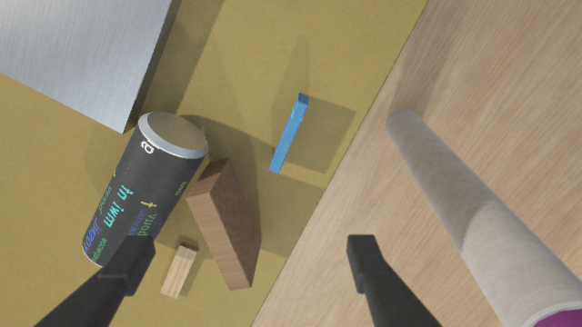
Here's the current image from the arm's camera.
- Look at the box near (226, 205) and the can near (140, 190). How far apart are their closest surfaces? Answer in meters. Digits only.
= 0.004
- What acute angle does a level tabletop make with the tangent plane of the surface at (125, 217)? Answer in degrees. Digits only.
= 2
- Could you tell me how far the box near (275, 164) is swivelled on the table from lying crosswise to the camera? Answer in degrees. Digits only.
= 68
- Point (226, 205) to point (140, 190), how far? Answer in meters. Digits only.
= 0.062
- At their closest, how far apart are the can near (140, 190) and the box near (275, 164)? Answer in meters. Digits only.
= 0.048
